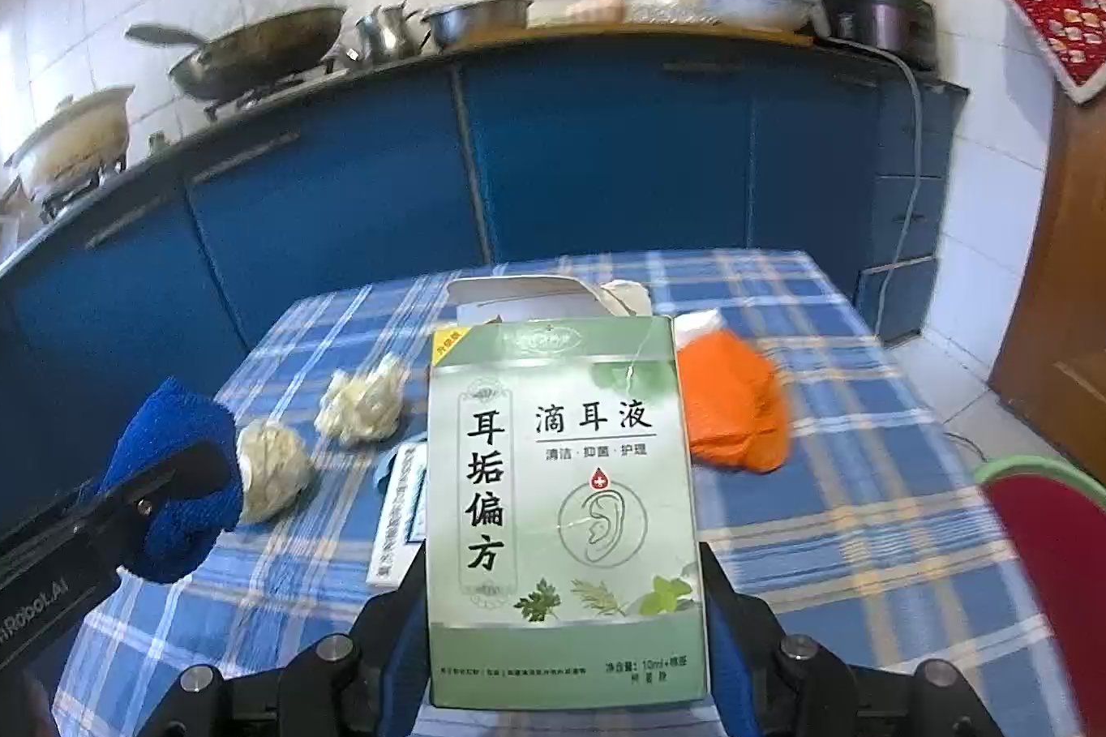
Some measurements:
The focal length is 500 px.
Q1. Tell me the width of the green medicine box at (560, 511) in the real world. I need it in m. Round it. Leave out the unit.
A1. 0.05

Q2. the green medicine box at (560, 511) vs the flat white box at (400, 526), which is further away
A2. flat white box

